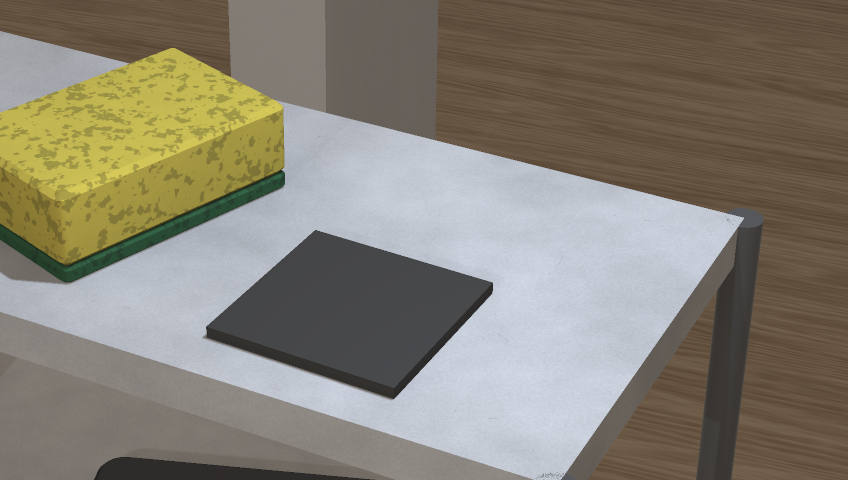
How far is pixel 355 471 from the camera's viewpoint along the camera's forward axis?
790 millimetres

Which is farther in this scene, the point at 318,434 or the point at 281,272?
the point at 281,272

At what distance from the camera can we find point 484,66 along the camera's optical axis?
3150 millimetres

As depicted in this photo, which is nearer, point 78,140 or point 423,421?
point 423,421

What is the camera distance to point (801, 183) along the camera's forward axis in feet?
9.349

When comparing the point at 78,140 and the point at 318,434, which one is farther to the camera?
the point at 78,140

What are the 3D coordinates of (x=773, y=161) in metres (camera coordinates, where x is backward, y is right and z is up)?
(-2.903, 0.509, 0.114)

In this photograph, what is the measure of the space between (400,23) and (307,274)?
170.7cm

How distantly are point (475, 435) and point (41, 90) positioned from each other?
0.268m

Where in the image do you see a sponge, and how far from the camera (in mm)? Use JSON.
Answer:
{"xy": [132, 161], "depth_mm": 648}

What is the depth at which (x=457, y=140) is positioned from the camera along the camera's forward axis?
294.1 cm

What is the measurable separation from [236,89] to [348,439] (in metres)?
0.158

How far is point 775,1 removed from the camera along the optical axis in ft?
11.082

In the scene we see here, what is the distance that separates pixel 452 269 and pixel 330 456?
0.091 meters

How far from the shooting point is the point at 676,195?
9.234 feet

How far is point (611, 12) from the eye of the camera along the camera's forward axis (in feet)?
10.923

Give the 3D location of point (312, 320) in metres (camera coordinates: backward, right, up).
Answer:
(-0.623, -0.035, -0.025)

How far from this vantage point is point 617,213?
2.264 feet
